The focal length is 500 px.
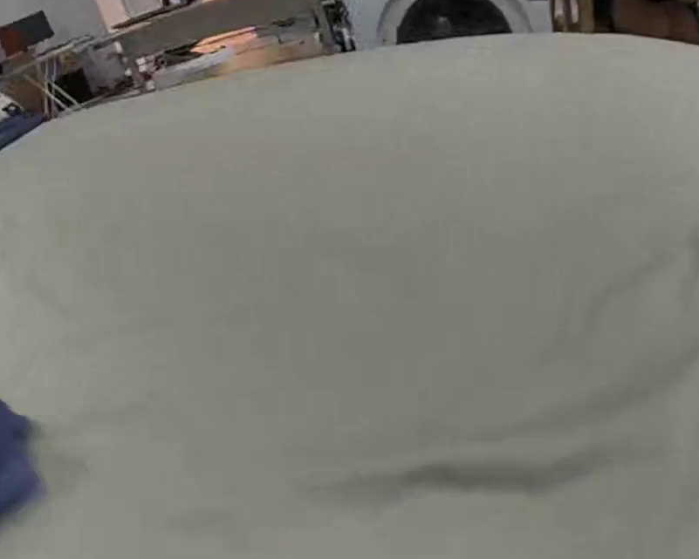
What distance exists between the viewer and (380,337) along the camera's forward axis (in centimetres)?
25.3

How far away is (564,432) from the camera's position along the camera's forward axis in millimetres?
193

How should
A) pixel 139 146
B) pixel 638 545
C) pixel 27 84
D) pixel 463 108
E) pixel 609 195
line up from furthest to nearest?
1. pixel 27 84
2. pixel 139 146
3. pixel 463 108
4. pixel 609 195
5. pixel 638 545

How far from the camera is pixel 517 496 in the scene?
0.172 meters

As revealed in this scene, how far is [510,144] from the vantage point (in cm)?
44.4

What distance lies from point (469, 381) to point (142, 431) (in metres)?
0.156

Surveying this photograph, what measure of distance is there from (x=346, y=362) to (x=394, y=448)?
0.057m

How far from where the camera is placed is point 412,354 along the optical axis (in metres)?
0.240

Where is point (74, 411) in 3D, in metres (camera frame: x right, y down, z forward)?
(-0.145, 0.069, 0.229)

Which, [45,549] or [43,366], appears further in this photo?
[43,366]

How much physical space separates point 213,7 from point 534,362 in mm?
1546

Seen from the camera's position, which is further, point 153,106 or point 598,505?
point 153,106

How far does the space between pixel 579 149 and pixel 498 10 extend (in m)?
1.132

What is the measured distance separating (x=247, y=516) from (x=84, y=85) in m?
6.023

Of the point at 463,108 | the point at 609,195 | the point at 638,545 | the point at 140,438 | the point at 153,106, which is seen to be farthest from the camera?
the point at 153,106

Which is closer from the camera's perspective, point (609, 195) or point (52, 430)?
point (52, 430)

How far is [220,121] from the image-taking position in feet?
2.168

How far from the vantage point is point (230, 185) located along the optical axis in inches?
17.72

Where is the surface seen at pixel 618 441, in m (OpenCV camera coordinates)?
(0.116, 0.061, 0.185)

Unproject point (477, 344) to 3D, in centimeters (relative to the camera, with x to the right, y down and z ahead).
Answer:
(6.4, 3.0, 24.0)

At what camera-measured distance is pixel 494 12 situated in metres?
1.321

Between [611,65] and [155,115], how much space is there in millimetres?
757

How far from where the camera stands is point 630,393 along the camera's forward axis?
20.4cm
